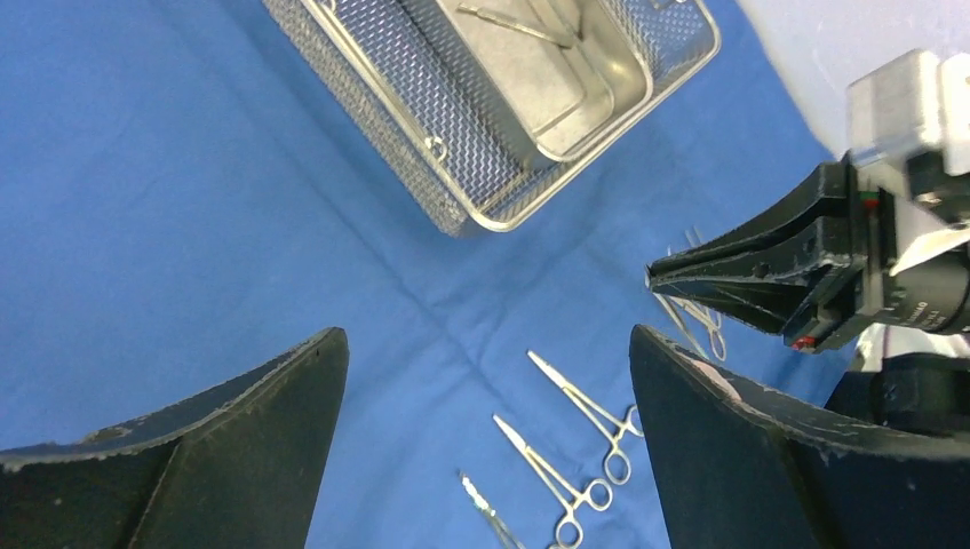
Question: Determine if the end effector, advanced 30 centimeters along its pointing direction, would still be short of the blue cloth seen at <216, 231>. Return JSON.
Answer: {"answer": false}

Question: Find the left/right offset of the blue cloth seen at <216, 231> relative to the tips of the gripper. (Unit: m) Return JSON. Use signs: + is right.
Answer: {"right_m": -0.172}

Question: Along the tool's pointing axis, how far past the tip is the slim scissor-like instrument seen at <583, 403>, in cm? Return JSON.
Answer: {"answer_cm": 9.9}

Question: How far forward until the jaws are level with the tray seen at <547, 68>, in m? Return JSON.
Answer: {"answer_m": 0.349}

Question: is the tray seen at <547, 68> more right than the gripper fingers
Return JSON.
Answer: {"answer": true}

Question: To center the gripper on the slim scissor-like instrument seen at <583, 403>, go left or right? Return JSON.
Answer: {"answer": "right"}

